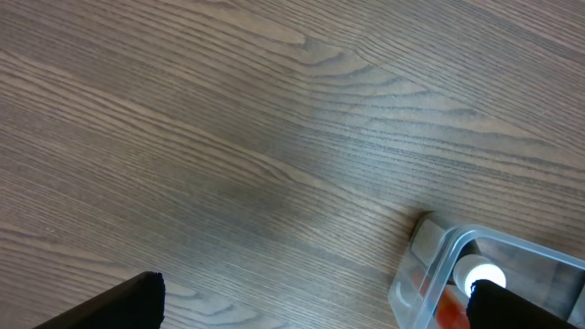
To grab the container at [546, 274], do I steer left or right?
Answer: Right for the container at [546, 274].
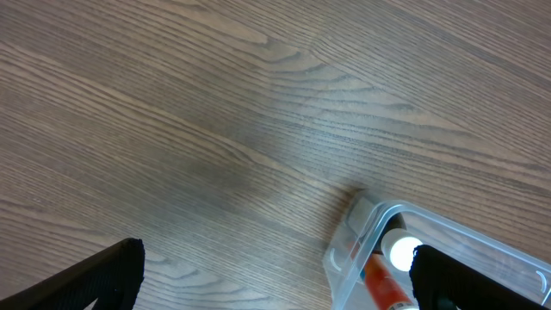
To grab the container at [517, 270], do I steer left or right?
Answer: Right for the container at [517, 270].
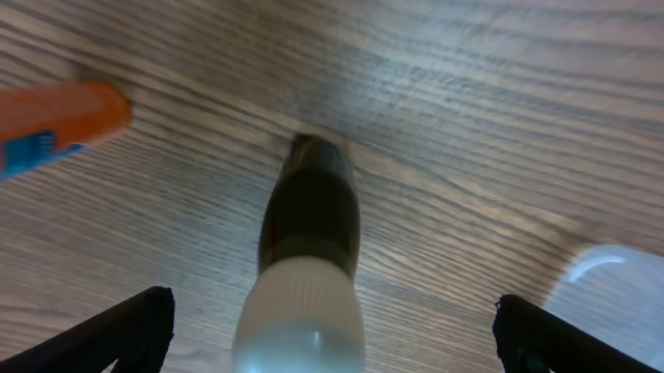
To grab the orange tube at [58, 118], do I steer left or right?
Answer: Left for the orange tube at [58, 118].
